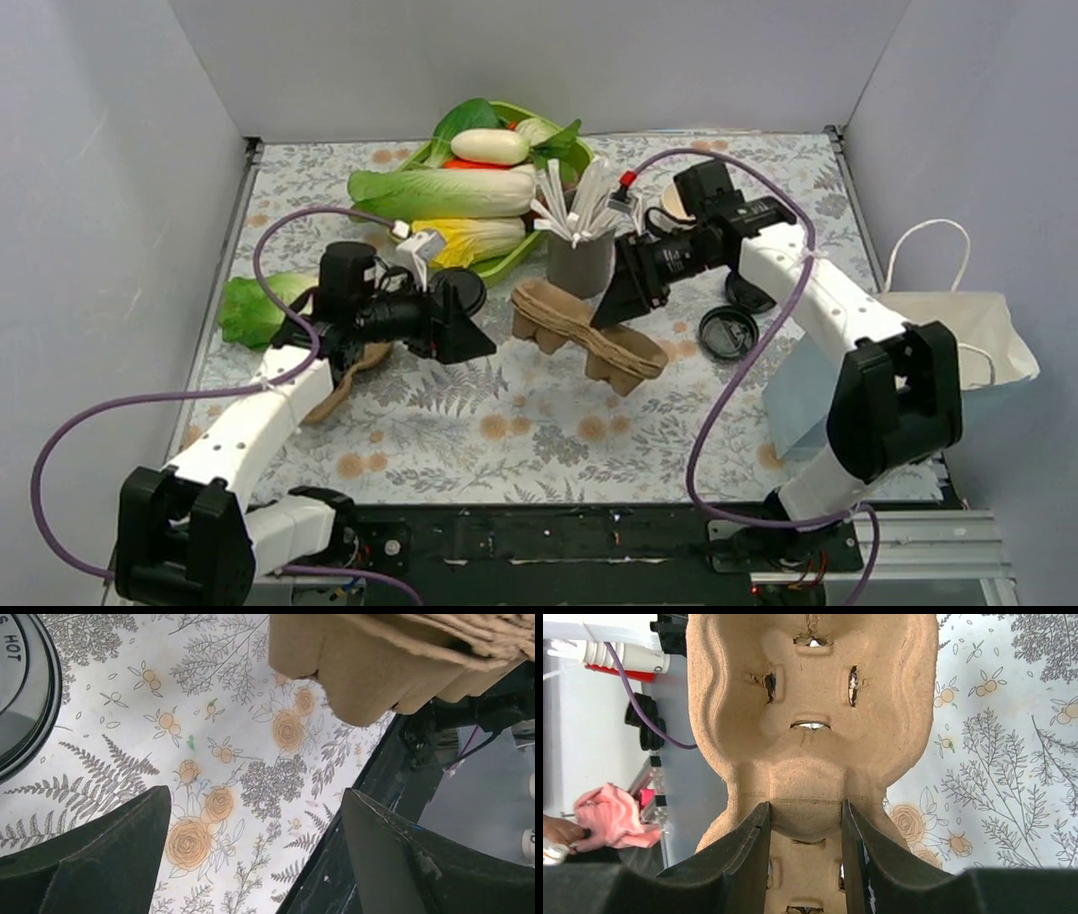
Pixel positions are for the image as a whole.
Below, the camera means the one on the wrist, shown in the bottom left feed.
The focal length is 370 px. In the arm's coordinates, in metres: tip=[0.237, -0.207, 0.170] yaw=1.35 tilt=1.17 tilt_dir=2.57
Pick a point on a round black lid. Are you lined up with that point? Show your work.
Round black lid: at (4, 692)
Where the gripper would land, going straight down: (128, 803)
Gap right in the image ≈ -0.087 m
Gap up in the image ≈ 0.034 m
Image right, in the arm's axes = (cos(yaw), sin(yaw)) = (cos(1.35), sin(1.35)) = (0.219, 0.976)
Image up, in the arm's axes = (-sin(yaw), cos(yaw)) = (-0.976, 0.219)
Move = gap right · image right + gap up · image up = -0.087 · (0.219, 0.976) + 0.034 · (-0.976, 0.219) = (-0.052, -0.077) m
Goal = tip + move = (0.237, -0.207) + (-0.052, -0.077) = (0.185, -0.284) m
Length of the move = √((-0.052)² + (-0.077)²) = 0.093 m
Lined up (within 0.02 m)? 0.093 ≥ 0.02, so no
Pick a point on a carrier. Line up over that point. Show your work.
Carrier: at (388, 636)
Where the gripper would land, going straight down: (128, 803)
Gap right in the image ≈ 0.006 m
Gap up in the image ≈ 0.047 m
Image right, in the arm's axes = (cos(yaw), sin(yaw)) = (cos(1.35), sin(1.35)) = (0.219, 0.976)
Image up, in the arm's axes = (-sin(yaw), cos(yaw)) = (-0.976, 0.219)
Move = gap right · image right + gap up · image up = 0.006 · (0.219, 0.976) + 0.047 · (-0.976, 0.219) = (-0.045, 0.016) m
Goal = tip + move = (0.237, -0.207) + (-0.045, 0.016) = (0.192, -0.191) m
Length of the move = √((-0.045)² + 0.016²) = 0.048 m
Lined up to begin with (within 0.02 m)? 0.048 ≥ 0.02, so no
